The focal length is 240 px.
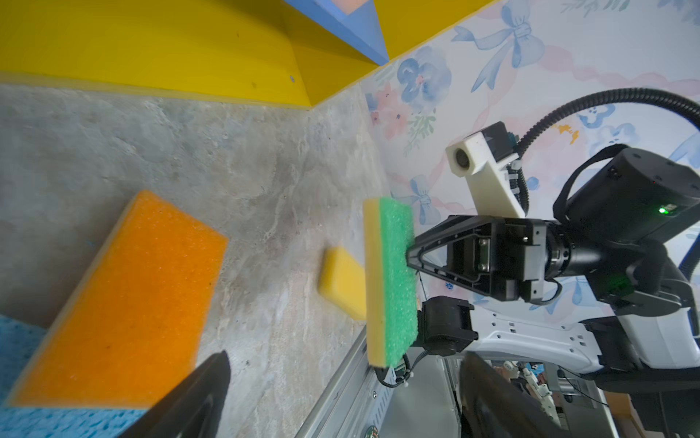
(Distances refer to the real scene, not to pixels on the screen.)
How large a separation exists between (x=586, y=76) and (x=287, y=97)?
631mm

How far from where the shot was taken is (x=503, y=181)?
0.728ft

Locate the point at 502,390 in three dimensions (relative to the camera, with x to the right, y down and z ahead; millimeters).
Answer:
(46, 45, 72)

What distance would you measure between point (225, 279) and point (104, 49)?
0.589 ft

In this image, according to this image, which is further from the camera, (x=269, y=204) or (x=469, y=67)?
(x=469, y=67)

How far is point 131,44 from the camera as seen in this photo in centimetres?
18.6

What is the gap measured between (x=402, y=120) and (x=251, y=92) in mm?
528

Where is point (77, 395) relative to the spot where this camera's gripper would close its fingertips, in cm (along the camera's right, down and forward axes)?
(-12.3, 2.3, 1.9)

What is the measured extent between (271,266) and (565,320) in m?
0.769

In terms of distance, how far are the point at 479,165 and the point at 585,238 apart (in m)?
0.119

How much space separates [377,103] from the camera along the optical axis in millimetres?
733

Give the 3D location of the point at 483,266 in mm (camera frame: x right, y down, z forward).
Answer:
(124, 35, 217)

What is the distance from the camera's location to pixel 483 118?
618mm

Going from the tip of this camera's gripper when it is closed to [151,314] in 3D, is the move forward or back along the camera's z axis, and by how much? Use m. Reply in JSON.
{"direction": "forward", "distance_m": 0.054}

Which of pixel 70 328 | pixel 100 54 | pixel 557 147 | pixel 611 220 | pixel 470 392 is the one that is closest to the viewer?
pixel 470 392

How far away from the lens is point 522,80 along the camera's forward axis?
56.9 centimetres

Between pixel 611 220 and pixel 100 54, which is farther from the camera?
pixel 611 220

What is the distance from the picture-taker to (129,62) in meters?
0.183

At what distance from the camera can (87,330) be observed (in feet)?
0.402

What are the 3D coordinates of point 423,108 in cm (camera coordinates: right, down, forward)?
(22.1, -30.1, 67.9)

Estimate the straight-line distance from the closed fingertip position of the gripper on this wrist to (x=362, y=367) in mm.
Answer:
340

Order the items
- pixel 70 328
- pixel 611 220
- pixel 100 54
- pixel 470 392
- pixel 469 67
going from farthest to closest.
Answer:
pixel 469 67
pixel 611 220
pixel 100 54
pixel 70 328
pixel 470 392

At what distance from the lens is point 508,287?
0.206 metres

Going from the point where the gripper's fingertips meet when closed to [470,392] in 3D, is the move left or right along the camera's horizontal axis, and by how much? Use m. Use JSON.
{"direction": "right", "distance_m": 0.045}

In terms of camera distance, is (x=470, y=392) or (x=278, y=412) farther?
(x=278, y=412)

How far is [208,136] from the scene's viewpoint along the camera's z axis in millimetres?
239

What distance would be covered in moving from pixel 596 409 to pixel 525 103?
855mm
